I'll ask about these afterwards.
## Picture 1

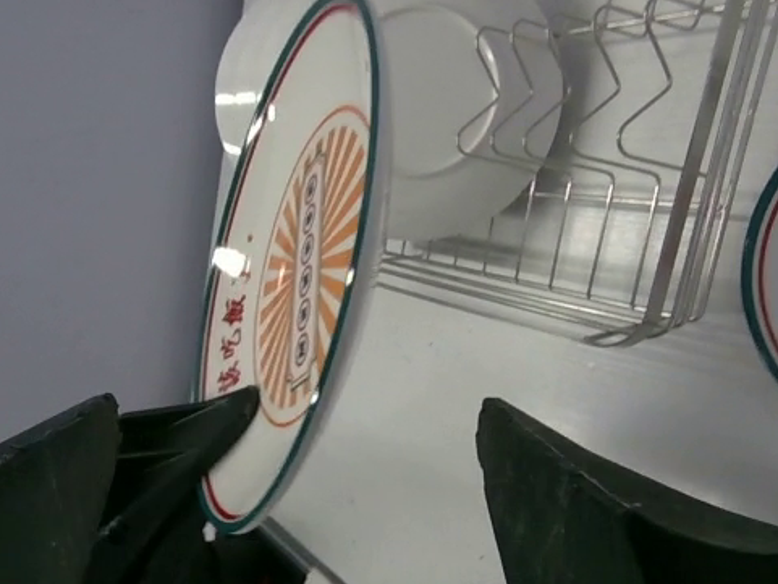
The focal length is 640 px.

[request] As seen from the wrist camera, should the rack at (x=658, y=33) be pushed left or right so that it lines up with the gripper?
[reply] left
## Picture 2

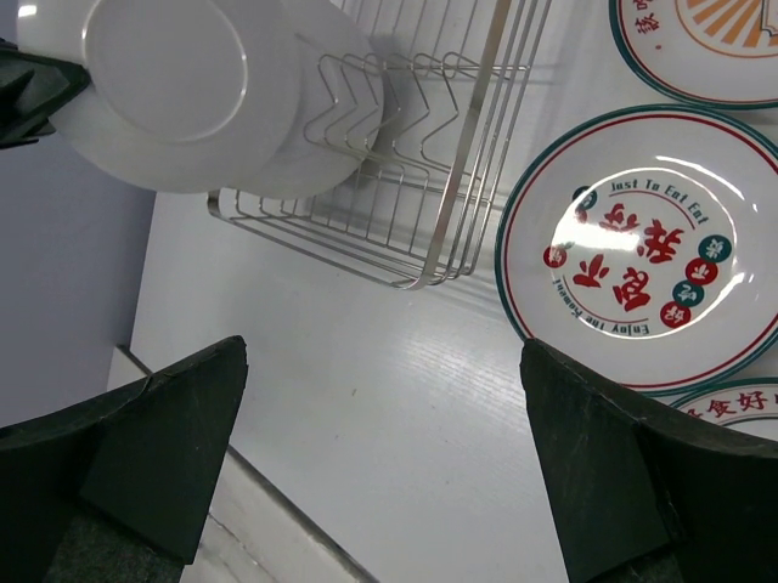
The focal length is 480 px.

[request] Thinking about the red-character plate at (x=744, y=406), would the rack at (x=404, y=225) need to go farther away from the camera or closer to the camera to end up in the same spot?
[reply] closer
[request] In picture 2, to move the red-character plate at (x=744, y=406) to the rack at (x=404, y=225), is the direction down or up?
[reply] up
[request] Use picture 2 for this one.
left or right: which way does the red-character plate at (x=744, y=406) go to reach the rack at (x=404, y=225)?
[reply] left
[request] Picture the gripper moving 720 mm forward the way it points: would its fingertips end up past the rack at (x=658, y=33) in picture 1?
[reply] yes
